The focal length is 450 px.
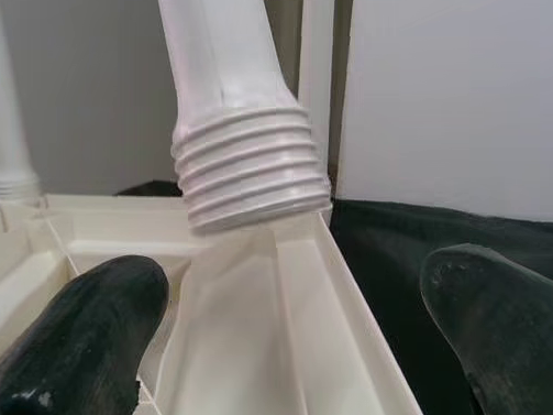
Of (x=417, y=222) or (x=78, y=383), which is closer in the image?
(x=78, y=383)

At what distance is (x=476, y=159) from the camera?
55.3 centimetres

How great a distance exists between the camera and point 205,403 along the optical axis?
241mm

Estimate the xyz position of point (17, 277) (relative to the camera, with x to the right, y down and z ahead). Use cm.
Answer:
(-23.2, 6.3, 38.2)

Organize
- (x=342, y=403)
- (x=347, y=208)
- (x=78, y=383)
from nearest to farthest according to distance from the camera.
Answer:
1. (x=78, y=383)
2. (x=342, y=403)
3. (x=347, y=208)

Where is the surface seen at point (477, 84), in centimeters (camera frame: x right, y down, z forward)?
(23.8, -14.6, 54.0)

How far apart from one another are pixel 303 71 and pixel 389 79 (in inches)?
5.78

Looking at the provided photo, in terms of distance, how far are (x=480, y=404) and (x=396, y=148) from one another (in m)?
0.530

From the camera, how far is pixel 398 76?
0.572 metres

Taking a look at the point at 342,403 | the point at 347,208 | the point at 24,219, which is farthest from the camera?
the point at 347,208

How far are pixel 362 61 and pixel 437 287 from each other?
53.9 centimetres

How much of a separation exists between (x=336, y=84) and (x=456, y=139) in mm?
164

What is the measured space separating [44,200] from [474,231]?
50.1 centimetres

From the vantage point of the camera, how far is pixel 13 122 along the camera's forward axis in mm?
466

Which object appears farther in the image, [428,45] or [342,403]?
[428,45]

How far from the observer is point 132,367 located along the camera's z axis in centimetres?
7.6

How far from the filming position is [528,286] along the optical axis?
7.5 cm

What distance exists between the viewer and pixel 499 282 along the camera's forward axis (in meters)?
0.079

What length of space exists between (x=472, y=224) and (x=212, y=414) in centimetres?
43.1

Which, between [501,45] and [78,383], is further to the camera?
[501,45]

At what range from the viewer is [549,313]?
0.228 ft

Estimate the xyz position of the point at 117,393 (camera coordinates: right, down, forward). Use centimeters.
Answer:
(-2.6, 3.0, 6.9)

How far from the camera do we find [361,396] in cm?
23.6
